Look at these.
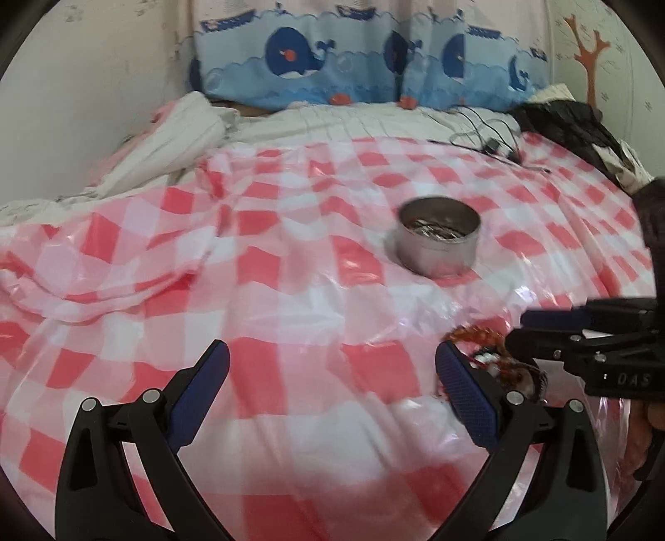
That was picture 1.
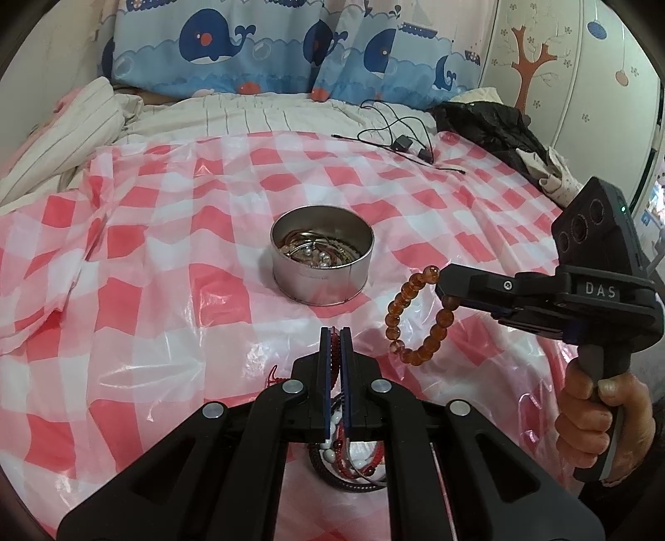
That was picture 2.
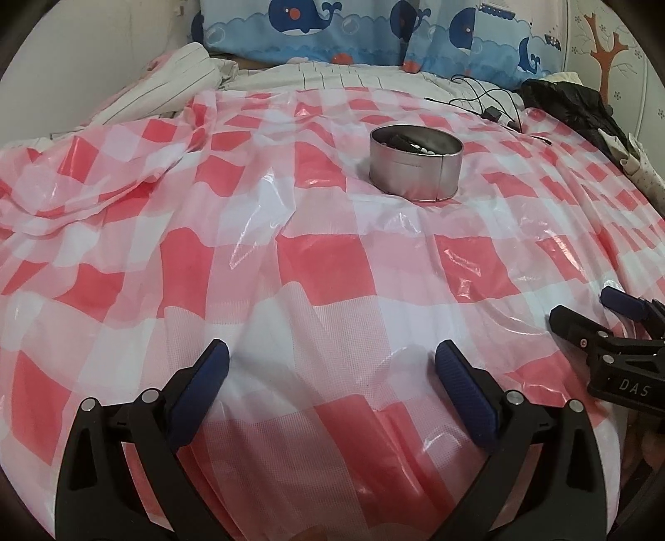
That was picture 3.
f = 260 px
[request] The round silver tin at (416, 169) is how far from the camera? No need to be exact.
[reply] The camera depth at the round silver tin at (416, 169) is 20 centimeters.
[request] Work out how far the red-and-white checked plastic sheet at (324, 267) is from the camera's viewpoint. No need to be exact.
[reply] The camera is separated from the red-and-white checked plastic sheet at (324, 267) by 15 centimeters.
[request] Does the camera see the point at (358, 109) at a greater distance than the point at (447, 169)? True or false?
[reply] true
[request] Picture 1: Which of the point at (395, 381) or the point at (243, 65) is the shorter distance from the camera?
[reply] For the point at (395, 381) versus the point at (243, 65), closer to the camera is the point at (395, 381).
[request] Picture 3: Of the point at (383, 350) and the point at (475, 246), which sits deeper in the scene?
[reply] Ranking the point at (383, 350) and the point at (475, 246) by depth, the farther comes out as the point at (475, 246).
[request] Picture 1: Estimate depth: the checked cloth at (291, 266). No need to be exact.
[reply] Measured from the camera, the checked cloth at (291, 266) is 24 centimeters away.
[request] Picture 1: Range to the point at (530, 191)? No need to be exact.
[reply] The range from the camera to the point at (530, 191) is 34 centimeters.
